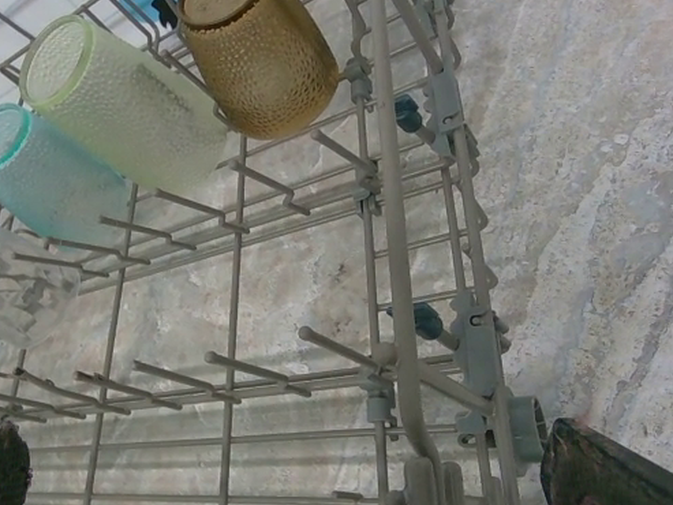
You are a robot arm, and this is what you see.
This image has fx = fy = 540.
the amber tumbler located at <261, 52> offset from fingertips	1.0 cm to the left, then 4.7 cm up, then 21.4 cm forward.
the dish rack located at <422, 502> offset from fingertips	2.6 cm to the right, then 1.2 cm down, then 0.1 cm back.
lateral move to align with the teal tumbler located at <55, 186>	15.1 cm to the left.
